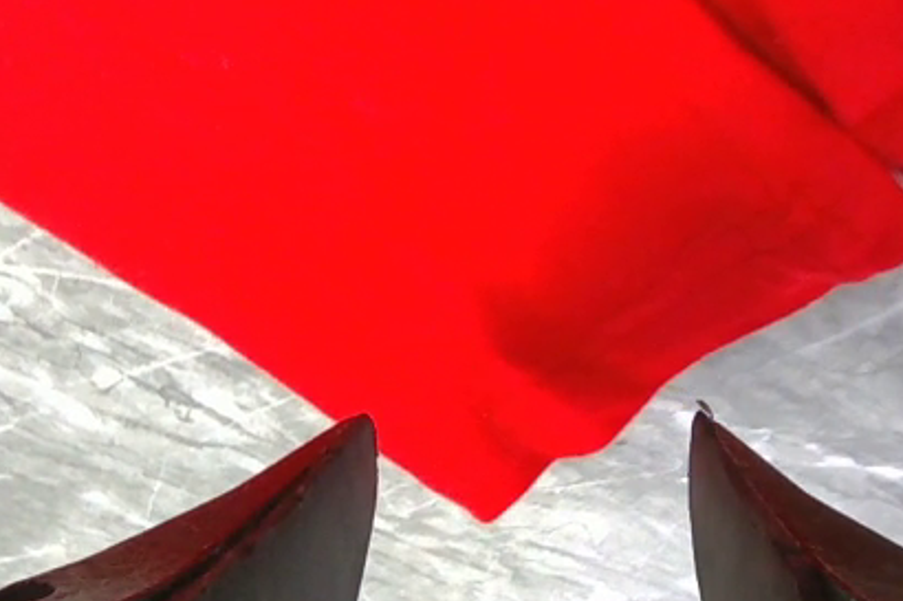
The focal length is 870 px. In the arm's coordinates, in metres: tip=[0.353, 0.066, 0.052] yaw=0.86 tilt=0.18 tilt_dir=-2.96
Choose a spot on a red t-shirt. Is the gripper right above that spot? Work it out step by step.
Red t-shirt: pixel (496, 135)
Where the gripper would land: (557, 307)
Gap right in the image ≈ -0.011 m
Gap up in the image ≈ 0.037 m
Image right, in the arm's axes = (cos(yaw), sin(yaw)) = (cos(0.86), sin(0.86)) = (0.652, 0.758)
Image up, in the arm's axes = (-sin(yaw), cos(yaw)) = (-0.758, 0.652)
Move = gap right * image right + gap up * image up = -0.011 * (0.652, 0.758) + 0.037 * (-0.758, 0.652) = (-0.035, 0.016) m
New position = tip + move = (0.353, 0.066) + (-0.035, 0.016) = (0.318, 0.082) m
Distance to move = sqrt((-0.035)^2 + 0.016^2) = 0.038 m
Lined up (within 0.02 m)? 0.038 >= 0.02, so no
